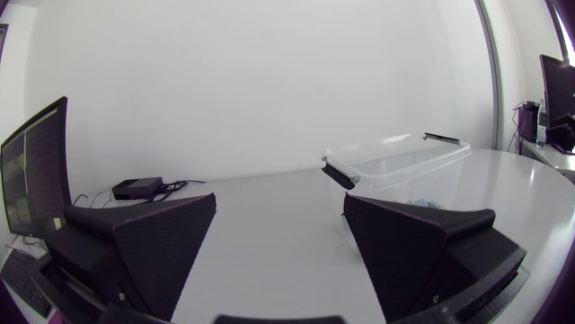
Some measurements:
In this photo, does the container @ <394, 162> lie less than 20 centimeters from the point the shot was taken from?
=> no
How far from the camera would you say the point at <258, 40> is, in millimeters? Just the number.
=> 712
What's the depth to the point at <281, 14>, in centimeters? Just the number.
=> 69.0
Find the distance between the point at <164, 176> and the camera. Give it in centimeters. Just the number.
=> 81.7
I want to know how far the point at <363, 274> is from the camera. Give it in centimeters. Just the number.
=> 26.7
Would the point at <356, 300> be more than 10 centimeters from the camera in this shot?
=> yes
